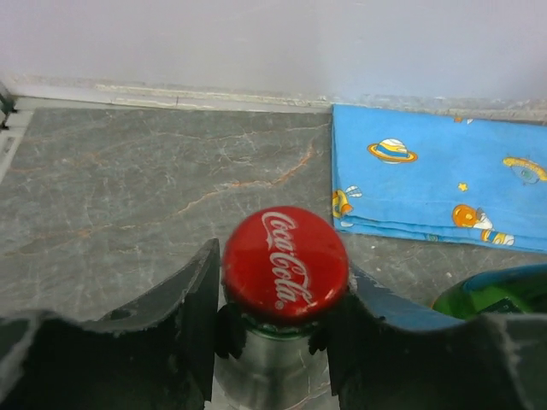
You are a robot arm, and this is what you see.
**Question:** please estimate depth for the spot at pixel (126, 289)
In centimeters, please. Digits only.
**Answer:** 30.4

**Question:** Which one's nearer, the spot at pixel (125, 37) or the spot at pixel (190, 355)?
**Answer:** spot at pixel (190, 355)

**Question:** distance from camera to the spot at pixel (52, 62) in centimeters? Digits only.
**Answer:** 40.0

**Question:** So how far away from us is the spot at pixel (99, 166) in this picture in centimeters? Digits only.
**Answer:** 37.3

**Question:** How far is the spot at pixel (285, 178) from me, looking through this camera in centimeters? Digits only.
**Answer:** 38.2

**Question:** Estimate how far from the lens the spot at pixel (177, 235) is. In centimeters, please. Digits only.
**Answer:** 33.5

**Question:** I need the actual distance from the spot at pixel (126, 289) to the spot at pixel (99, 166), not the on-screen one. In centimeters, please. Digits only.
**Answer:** 15.2

